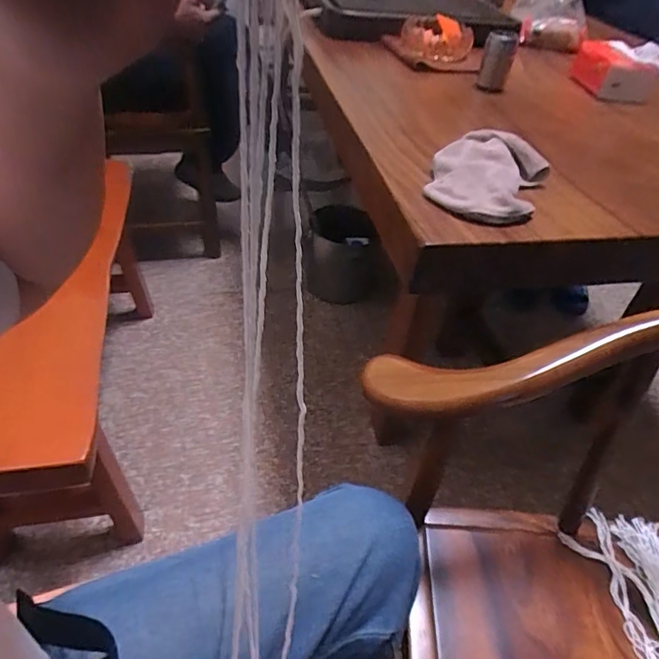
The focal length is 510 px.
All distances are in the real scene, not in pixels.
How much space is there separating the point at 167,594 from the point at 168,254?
1822 millimetres

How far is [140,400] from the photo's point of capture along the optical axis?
4.501 feet

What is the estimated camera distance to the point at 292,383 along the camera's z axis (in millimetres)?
1404

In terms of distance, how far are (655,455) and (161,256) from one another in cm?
185.0

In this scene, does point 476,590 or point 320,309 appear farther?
point 320,309

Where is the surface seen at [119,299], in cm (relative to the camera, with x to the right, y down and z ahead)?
(-67.4, -9.7, 163.2)

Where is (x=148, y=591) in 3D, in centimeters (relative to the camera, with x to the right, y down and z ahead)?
(-16.0, 23.2, 45.0)

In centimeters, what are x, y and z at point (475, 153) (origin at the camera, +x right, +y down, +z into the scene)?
(17.2, -20.8, 60.0)

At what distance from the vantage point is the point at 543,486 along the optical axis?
1.265m

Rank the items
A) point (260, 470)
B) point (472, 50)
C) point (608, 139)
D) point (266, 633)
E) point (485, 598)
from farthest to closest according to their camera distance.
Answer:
point (260, 470), point (472, 50), point (608, 139), point (485, 598), point (266, 633)

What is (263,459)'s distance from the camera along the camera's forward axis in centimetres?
124.0

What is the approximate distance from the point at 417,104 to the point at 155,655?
2.796ft

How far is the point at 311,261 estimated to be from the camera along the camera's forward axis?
5.788 ft

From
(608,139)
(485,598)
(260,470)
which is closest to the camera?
(485,598)

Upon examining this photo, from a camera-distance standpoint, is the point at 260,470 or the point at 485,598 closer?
the point at 485,598

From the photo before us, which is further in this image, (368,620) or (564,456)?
(564,456)

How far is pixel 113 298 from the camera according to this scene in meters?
1.630

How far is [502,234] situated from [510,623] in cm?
42.6

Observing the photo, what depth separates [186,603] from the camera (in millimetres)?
436

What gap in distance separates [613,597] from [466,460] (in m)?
0.688

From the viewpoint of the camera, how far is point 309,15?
1088mm

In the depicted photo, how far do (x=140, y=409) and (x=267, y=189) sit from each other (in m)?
1.318

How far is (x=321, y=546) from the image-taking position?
0.460 m
